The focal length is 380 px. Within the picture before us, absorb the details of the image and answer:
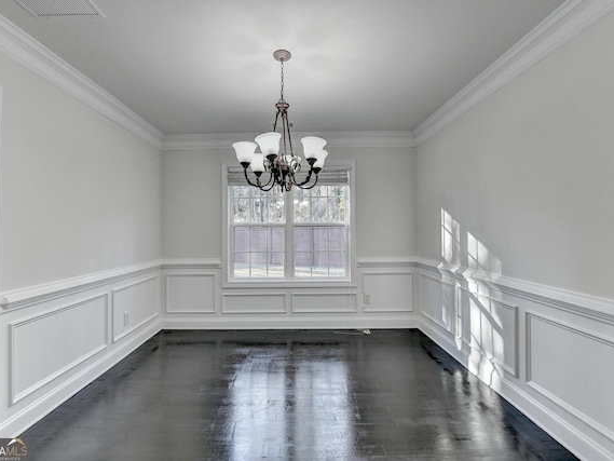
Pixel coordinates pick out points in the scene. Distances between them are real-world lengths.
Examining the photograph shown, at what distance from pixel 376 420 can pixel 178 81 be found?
3009mm

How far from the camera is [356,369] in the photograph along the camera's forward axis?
3451 mm

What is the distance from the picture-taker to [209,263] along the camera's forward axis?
485cm

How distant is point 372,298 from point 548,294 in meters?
2.63

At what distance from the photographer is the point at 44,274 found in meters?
2.67

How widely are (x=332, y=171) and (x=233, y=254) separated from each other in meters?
1.70

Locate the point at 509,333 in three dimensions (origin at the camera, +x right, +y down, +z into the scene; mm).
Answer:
(1512, 765, 2809)

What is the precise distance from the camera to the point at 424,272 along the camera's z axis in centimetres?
465

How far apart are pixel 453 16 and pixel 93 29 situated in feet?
7.20

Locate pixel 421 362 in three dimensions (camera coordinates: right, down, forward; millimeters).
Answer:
(1109, 1277, 3649)

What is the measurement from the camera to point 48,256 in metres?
2.71

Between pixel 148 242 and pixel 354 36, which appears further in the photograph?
pixel 148 242

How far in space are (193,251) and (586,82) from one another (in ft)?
13.9

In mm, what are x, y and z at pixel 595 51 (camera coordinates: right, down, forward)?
(1545, -961, 2023)

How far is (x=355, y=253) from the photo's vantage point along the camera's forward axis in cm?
486

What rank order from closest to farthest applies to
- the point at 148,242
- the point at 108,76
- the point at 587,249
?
the point at 587,249 → the point at 108,76 → the point at 148,242

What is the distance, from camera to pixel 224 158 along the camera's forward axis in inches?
192

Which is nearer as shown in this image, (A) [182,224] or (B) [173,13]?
(B) [173,13]

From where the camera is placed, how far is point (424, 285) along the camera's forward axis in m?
4.67

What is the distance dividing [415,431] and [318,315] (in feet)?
8.31

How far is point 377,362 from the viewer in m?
3.64

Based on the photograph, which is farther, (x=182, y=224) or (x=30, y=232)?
(x=182, y=224)

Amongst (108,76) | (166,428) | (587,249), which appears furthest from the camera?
(108,76)
